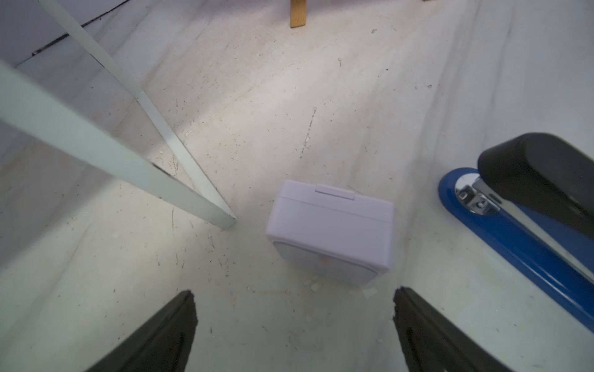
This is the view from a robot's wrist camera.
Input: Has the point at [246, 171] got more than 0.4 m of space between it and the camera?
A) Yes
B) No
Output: B
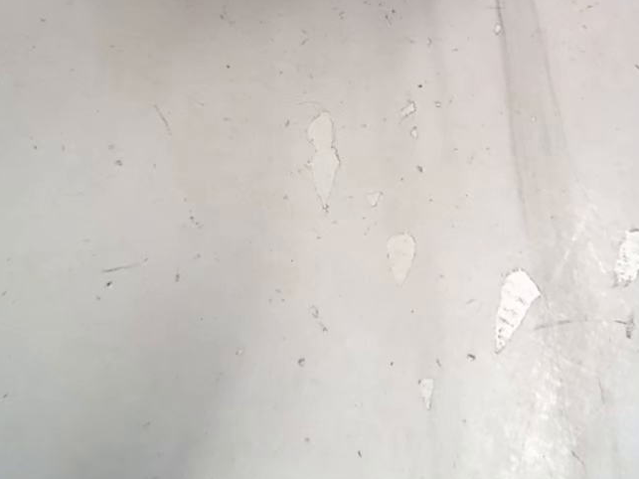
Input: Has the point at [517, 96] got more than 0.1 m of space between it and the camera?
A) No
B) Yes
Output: B
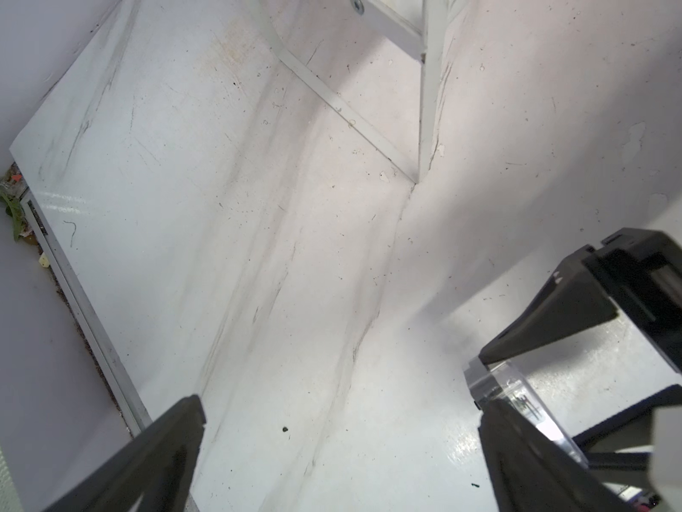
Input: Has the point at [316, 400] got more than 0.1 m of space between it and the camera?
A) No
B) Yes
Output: B
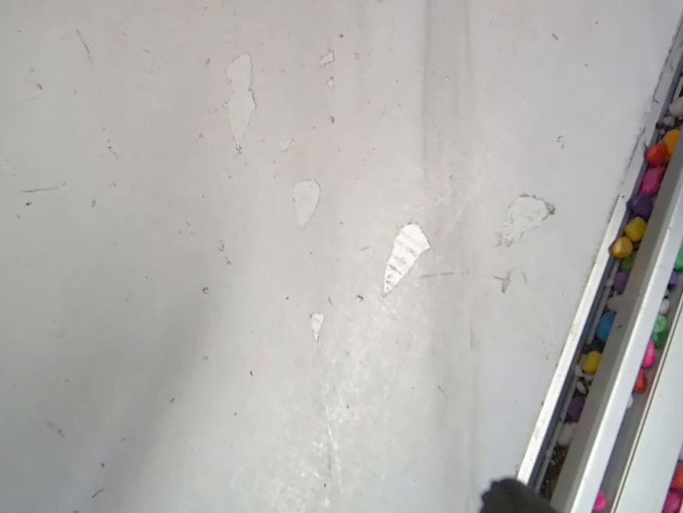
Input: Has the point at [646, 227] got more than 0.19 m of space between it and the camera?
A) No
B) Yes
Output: B
